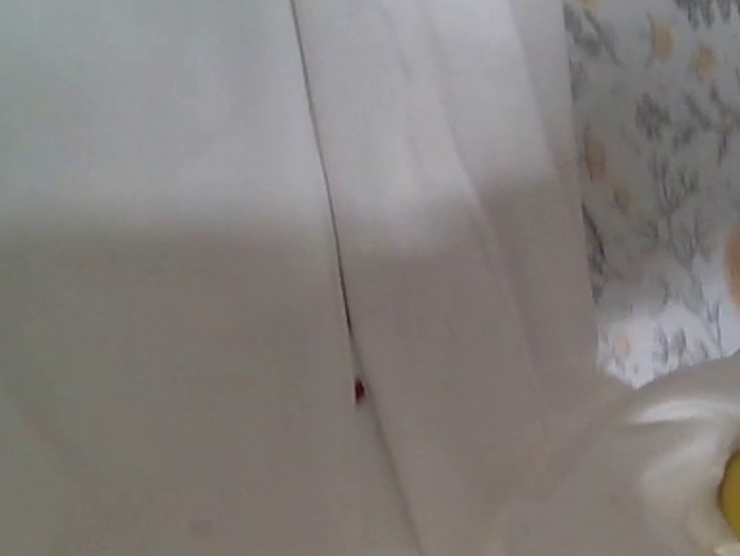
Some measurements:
Query: How far apart are the spot at 123,317 and the spot at 100,181 in real space, point to point? (Unit: mm)
Result: The straight-line distance between the spot at 123,317 and the spot at 100,181 is 30 millimeters.
Query: Where along the depth axis is the spot at 583,259, counting from the camera? (Unit: mm)
Result: The spot at 583,259 sits 255 millimeters from the camera.
Query: Estimate how far the spot at 702,200 lies from the spot at 154,73 in the physical scene. (Unit: mm)
Result: The vector from the spot at 154,73 to the spot at 702,200 has a length of 222 millimeters.
